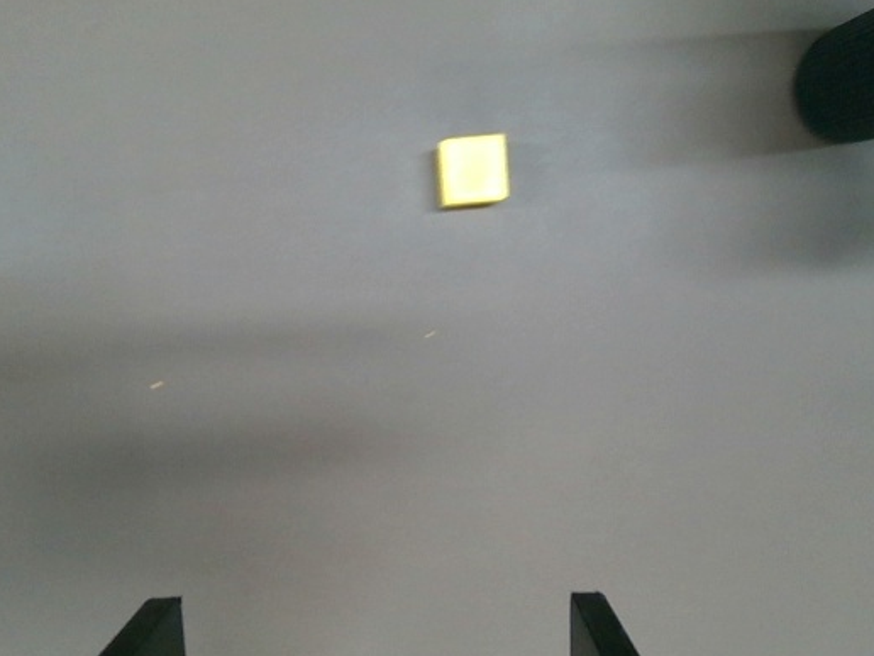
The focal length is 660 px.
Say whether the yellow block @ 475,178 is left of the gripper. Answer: nope
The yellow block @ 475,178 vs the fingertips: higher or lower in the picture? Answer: higher
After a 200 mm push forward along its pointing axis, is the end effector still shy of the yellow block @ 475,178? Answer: yep
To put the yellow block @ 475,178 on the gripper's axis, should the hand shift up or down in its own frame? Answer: up
